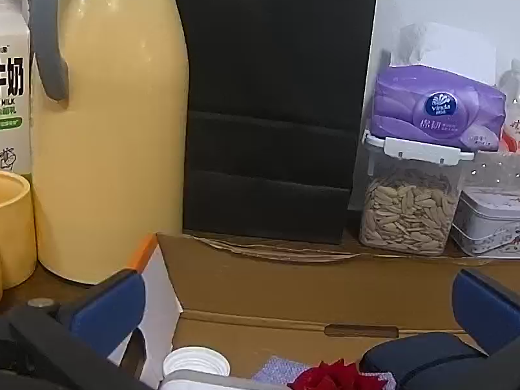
Prompt: Moving the wipes pack near x=419, y=102 away from the photo's centre by pulling: which side is the puller on, left or right?
[A] right
[B] left
Response: A

Prompt: If the hand sits mid-frame, which side of it, right or left, has less room to spare because of the wipes pack near x=419, y=102?
[A] left
[B] right
Response: B

